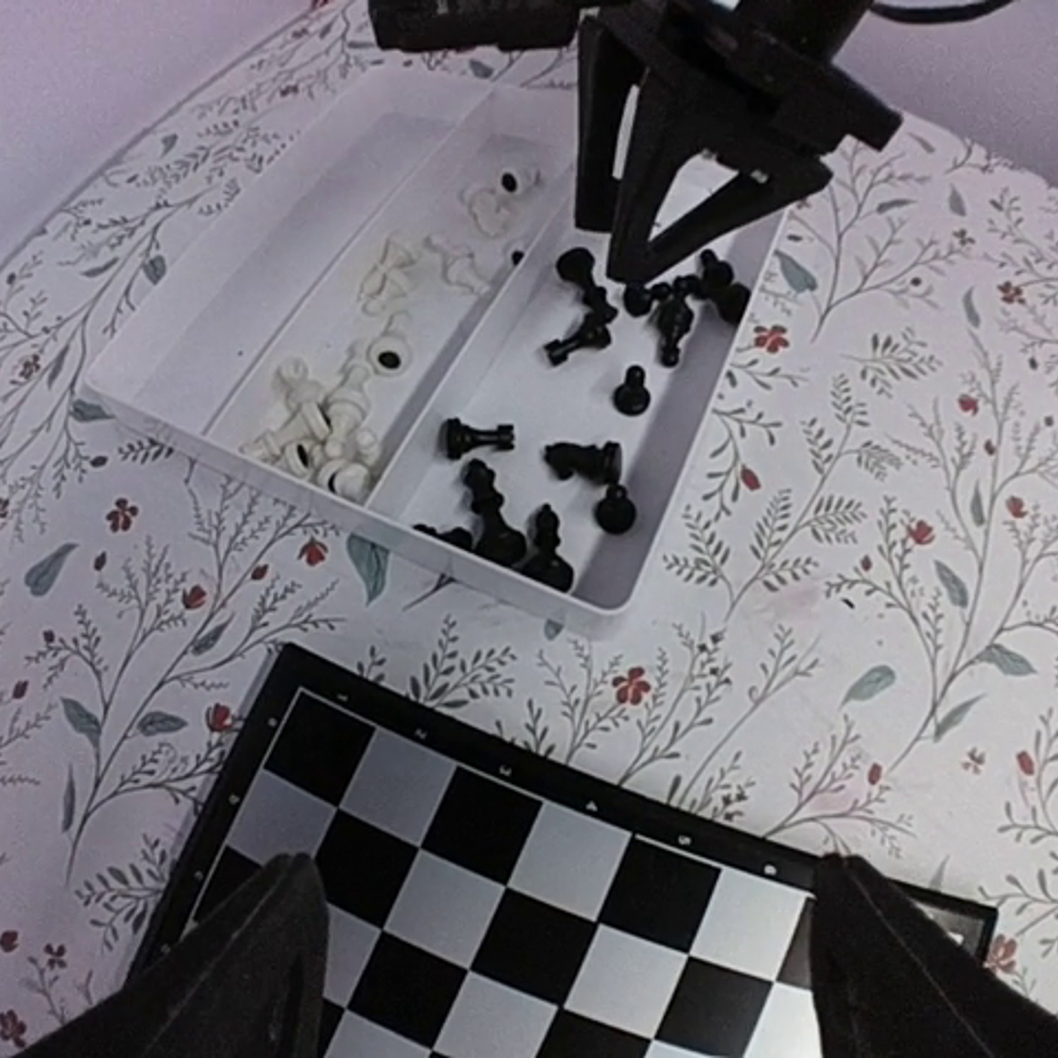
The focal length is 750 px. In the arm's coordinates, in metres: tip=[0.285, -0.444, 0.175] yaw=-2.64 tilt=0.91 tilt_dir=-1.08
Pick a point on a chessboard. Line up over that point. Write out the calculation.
Chessboard: pixel (530, 909)
Where the gripper would land: (559, 883)
Offset right in the image: about -0.009 m
Offset up in the image: about -0.009 m
Image right, in the arm's axes = (cos(yaw), sin(yaw)) = (cos(-2.64), sin(-2.64)) = (-0.877, -0.481)
Image up, in the arm's axes = (-sin(yaw), cos(yaw)) = (0.481, -0.877)
Move = offset right * image right + offset up * image up = -0.009 * (-0.877, -0.481) + (-0.009) * (0.481, -0.877) = (0.004, 0.012) m
Target = tip + move = (0.285, -0.444) + (0.004, 0.012) = (0.289, -0.432) m
Length of the move = sqrt(0.004^2 + 0.012^2) = 0.013 m
Already lined up (within 0.02 m)? 0.013 < 0.02, so yes
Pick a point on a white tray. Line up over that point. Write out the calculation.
White tray: pixel (258, 292)
Where the gripper would land: (559, 883)
Offset right in the image: about -0.155 m
Offset up in the image: about 0.268 m
Image right, in the arm's axes = (cos(yaw), sin(yaw)) = (cos(-2.64), sin(-2.64)) = (-0.877, -0.481)
Image up, in the arm's axes = (-sin(yaw), cos(yaw)) = (0.481, -0.877)
Move = offset right * image right + offset up * image up = -0.155 * (-0.877, -0.481) + 0.268 * (0.481, -0.877) = (0.265, -0.160) m
Target = tip + move = (0.285, -0.444) + (0.265, -0.160) = (0.550, -0.604) m
Length of the move = sqrt(0.265^2 + (-0.160)^2) = 0.310 m
Already lined up (within 0.02 m)? 0.310 >= 0.02, so no
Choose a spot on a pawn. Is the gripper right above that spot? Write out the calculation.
Pawn: pixel (543, 541)
Where the gripper would land: (559, 883)
Offset right in the image: about -0.006 m
Offset up in the image: about 0.126 m
Image right, in the arm's axes = (cos(yaw), sin(yaw)) = (cos(-2.64), sin(-2.64)) = (-0.877, -0.481)
Image up, in the arm's axes = (-sin(yaw), cos(yaw)) = (0.481, -0.877)
Move = offset right * image right + offset up * image up = -0.006 * (-0.877, -0.481) + 0.126 * (0.481, -0.877) = (0.066, -0.108) m
Target = tip + move = (0.285, -0.444) + (0.066, -0.108) = (0.351, -0.552) m
Length of the move = sqrt(0.066^2 + (-0.108)^2) = 0.127 m
Lined up (within 0.02 m)? 0.127 >= 0.02, so no
